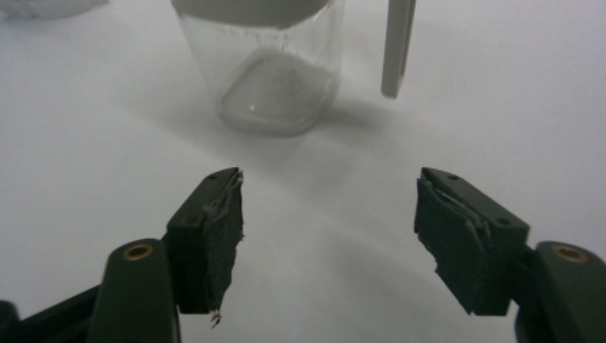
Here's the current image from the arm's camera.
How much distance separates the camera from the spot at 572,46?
20.6cm
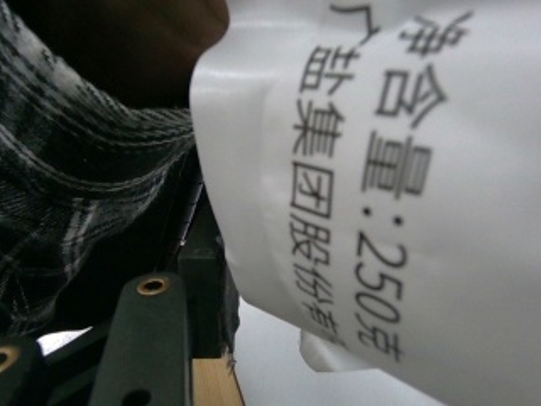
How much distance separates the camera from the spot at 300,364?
23.6cm
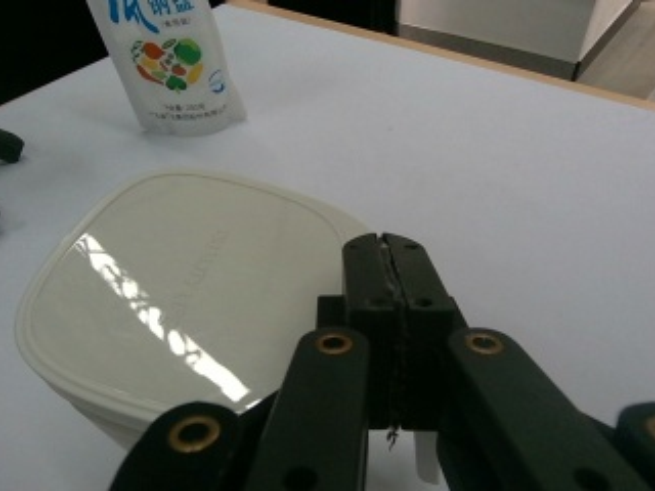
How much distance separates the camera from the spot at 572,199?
28.8cm
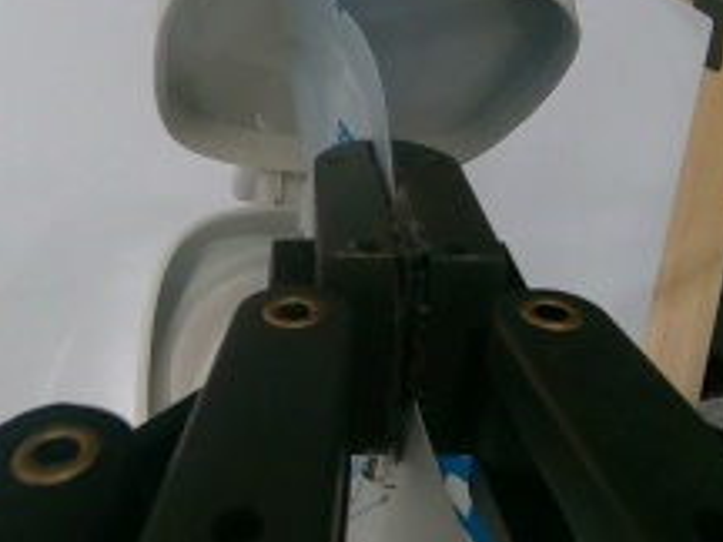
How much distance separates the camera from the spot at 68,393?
24.4cm
